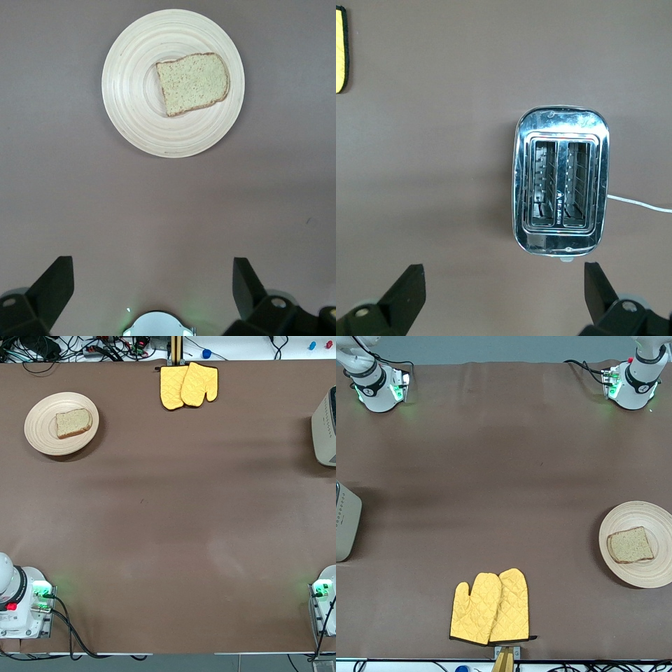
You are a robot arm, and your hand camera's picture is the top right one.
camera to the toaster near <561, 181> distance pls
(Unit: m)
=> approx. 0.447 m
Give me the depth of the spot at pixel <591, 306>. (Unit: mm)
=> approx. 131 mm
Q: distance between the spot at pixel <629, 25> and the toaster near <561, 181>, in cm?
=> approx. 39.5 cm
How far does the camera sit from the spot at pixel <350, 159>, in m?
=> approx. 0.648 m
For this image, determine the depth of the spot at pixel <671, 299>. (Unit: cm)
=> approx. 62.1 cm
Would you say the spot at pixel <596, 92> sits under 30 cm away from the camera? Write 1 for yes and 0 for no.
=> 0
